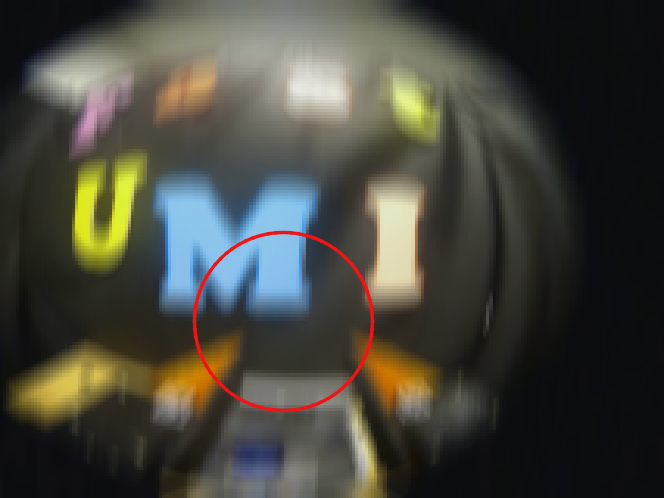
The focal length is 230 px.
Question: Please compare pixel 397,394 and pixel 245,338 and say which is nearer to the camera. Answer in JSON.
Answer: {"answer": "pixel 397,394"}

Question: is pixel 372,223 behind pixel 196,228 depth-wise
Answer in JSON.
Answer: {"answer": true}

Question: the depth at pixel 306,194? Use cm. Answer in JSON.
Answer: {"answer_cm": 44.4}

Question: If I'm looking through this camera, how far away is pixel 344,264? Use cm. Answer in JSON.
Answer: {"answer_cm": 46.7}

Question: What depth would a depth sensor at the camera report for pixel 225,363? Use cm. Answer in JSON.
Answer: {"answer_cm": 10.4}

